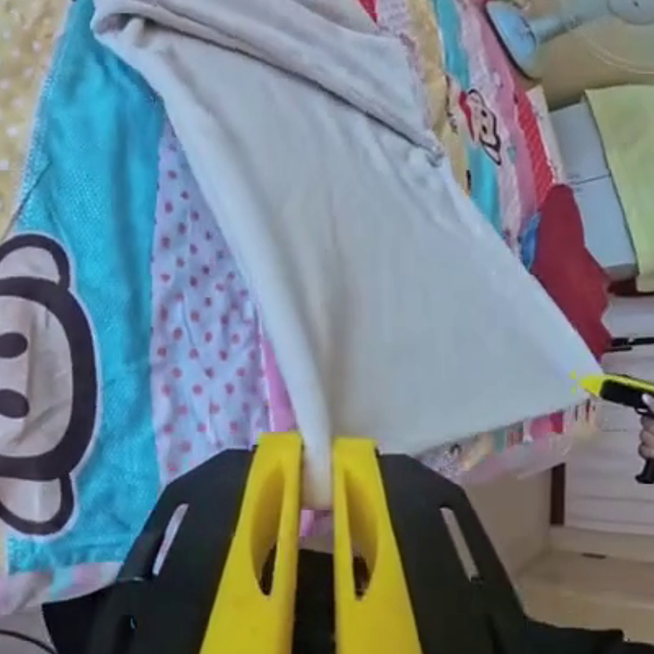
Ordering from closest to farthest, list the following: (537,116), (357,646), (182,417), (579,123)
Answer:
1. (357,646)
2. (182,417)
3. (537,116)
4. (579,123)

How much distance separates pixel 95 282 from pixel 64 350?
0.05 meters

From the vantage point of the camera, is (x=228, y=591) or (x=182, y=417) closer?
(x=228, y=591)

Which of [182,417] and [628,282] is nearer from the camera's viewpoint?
[182,417]

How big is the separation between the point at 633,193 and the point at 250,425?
1.99 metres

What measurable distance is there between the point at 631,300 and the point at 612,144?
764 mm

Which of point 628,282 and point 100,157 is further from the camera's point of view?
point 628,282

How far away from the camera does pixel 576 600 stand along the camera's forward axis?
136.1 centimetres

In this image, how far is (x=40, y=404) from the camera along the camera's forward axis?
0.790 feet

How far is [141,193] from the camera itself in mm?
332

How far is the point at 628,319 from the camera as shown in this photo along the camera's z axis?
79.26 inches

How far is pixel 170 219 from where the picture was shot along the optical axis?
347 mm

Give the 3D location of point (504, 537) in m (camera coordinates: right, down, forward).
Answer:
(0.811, 0.901, 1.815)

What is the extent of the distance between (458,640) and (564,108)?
2.39 meters

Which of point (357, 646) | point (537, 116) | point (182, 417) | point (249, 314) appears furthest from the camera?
point (537, 116)

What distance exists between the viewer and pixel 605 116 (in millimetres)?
1758

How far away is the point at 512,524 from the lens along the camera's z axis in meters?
1.89

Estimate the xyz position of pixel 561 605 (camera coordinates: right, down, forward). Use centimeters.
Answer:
(88.8, 96.9, 134.2)

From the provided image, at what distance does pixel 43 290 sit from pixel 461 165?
64.9 centimetres

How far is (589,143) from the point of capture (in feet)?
5.95

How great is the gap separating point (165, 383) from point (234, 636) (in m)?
0.27

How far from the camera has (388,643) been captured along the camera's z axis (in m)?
0.06

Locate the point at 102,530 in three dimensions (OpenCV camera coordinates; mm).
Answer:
(-142, 120, 246)
